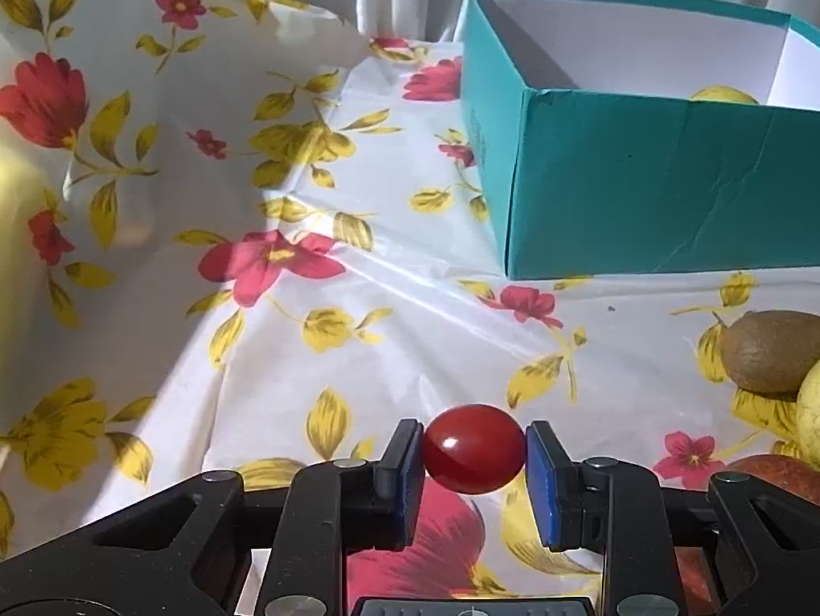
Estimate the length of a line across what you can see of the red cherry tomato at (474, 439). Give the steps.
Real size ≈ 2.2 cm
Edges: (474, 404), (474, 495)
Apparent size = 495 − 404 = 91 px
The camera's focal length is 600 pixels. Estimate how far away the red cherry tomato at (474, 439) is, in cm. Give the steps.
Depth = focal length × real size / apparent size = 600 × 2.2 / 91 = 14.5 cm
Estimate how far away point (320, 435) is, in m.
0.24
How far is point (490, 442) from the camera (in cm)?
13.5
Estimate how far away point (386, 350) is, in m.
0.28
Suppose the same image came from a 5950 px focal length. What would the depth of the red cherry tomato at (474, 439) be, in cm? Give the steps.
Depth = focal length × real size / apparent size = 5950 × 2.2 / 91 = 143.8 cm
